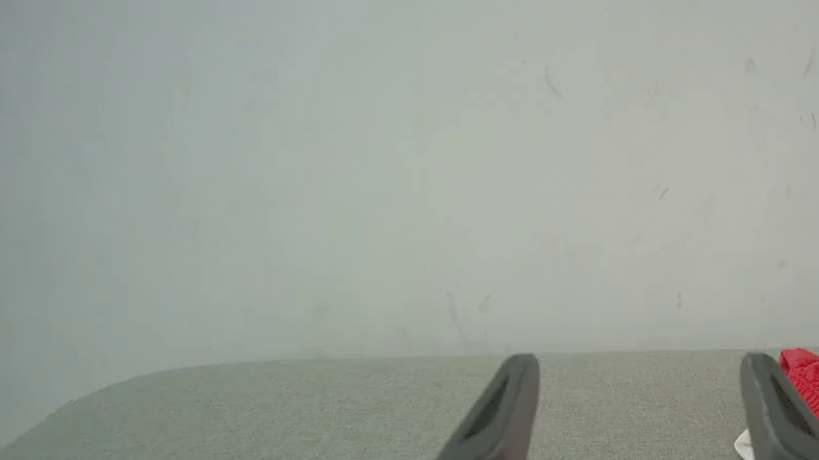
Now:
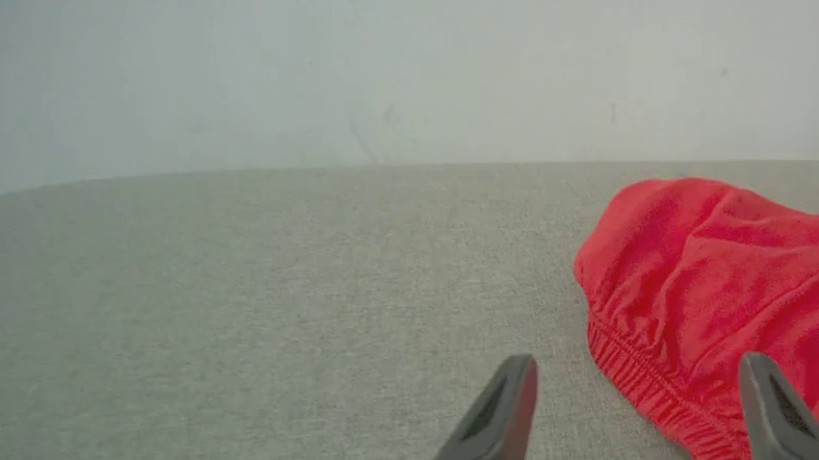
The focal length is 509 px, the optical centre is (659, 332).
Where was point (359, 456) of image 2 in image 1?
out of view
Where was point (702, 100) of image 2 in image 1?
[761, 295]
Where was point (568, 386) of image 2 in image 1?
out of view
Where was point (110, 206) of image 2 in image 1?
[243, 396]
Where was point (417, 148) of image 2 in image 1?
[503, 333]
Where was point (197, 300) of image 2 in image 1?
out of view
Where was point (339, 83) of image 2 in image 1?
[446, 281]
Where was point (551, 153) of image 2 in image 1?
[620, 339]
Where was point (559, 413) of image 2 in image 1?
out of view
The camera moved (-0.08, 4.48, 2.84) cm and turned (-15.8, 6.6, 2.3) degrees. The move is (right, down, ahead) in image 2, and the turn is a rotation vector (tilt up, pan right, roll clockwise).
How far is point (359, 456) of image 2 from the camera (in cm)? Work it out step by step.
Match in image 1: out of view, so can't triangulate
Depth ≈ 19.0 cm
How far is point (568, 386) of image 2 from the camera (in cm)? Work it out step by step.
Match in image 1: out of view, so can't triangulate
Depth ≈ 22.5 cm
